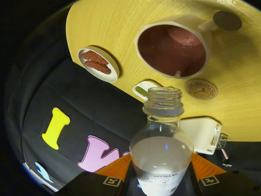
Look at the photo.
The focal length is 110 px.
For the coaster @ x=201, y=89 and the cup @ x=172, y=50, whose distance to the camera is larger? the coaster
Of the two, pixel x=127, y=61 and the open bottle @ x=162, y=144, which one is farther back? pixel x=127, y=61
How far into the scene is pixel x=104, y=63, counting from the camera? Use m. about 0.377 metres
Which one is more in the foreground, pixel x=223, y=133 or pixel x=144, y=70? pixel x=144, y=70
Is the separation between pixel x=219, y=140 and the camera under 0.2 metres? nope
